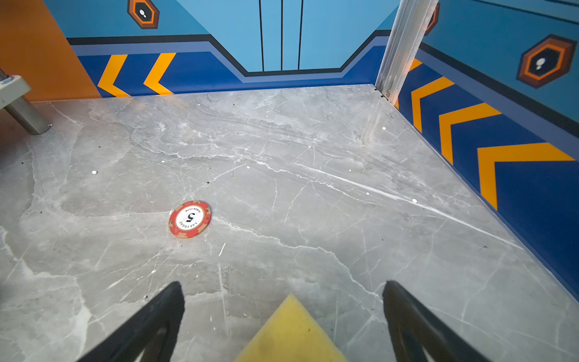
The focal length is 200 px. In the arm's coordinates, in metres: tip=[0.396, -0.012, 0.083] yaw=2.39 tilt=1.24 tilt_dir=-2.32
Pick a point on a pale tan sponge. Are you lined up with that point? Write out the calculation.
Pale tan sponge: at (291, 332)
Going straight down, the gripper lands at: (280, 318)
Error right in the image ≈ 0.007 m
Error up in the image ≈ -0.007 m
Image right, in the arm's axes = (cos(yaw), sin(yaw)) = (cos(2.39), sin(2.39)) = (-0.731, 0.683)
Image up, in the arm's axes = (-sin(yaw), cos(yaw)) = (-0.683, -0.731)
Move = error right * image right + error up * image up = 0.007 * (-0.731, 0.683) + (-0.007) * (-0.683, -0.731) = (0.000, 0.010) m
New position = tip + move = (0.396, -0.012) + (0.000, 0.010) = (0.396, -0.002) m
Length of the move = sqrt(0.000^2 + 0.010^2) = 0.010 m
Lined up (within 0.02 m)? 0.010 < 0.02, so yes
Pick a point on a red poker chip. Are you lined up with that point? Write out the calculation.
Red poker chip: at (190, 219)
Going straight down, the gripper lands at: (280, 318)
Error right in the image ≈ -0.090 m
Error up in the image ≈ 0.083 m
Image right, in the arm's axes = (cos(yaw), sin(yaw)) = (cos(2.39), sin(2.39)) = (-0.731, 0.683)
Image up, in the arm's axes = (-sin(yaw), cos(yaw)) = (-0.683, -0.731)
Move = error right * image right + error up * image up = -0.090 * (-0.731, 0.683) + 0.083 * (-0.683, -0.731) = (0.009, -0.122) m
New position = tip + move = (0.396, -0.012) + (0.009, -0.122) = (0.405, -0.134) m
Length of the move = sqrt(0.009^2 + (-0.122)^2) = 0.122 m
Lined up (within 0.02 m)? 0.122 >= 0.02, so no
